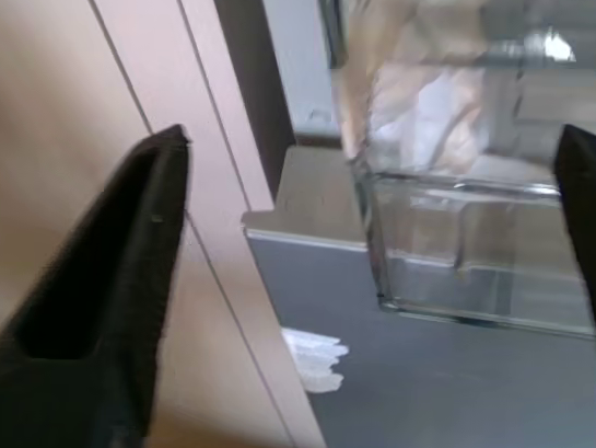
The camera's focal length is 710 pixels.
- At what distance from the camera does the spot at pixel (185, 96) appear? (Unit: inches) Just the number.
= 15.7
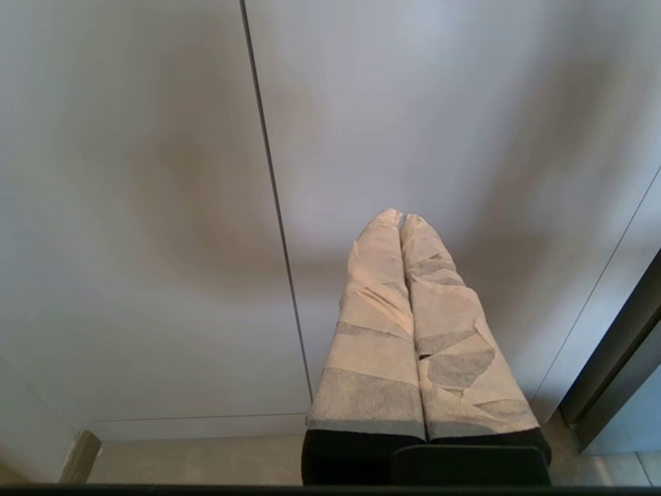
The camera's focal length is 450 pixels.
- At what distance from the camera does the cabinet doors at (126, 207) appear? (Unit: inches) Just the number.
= 21.0
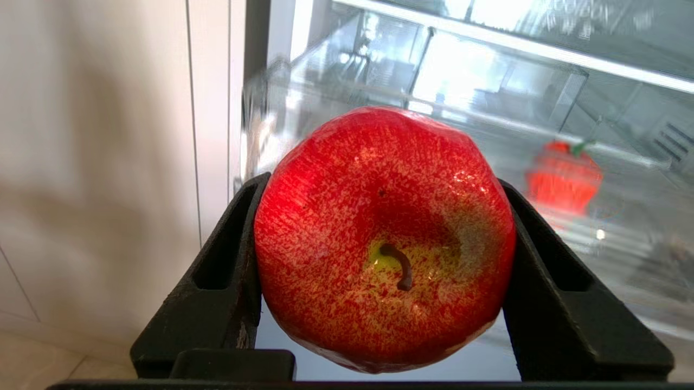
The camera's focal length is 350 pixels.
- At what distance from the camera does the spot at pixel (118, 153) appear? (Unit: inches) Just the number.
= 20.8
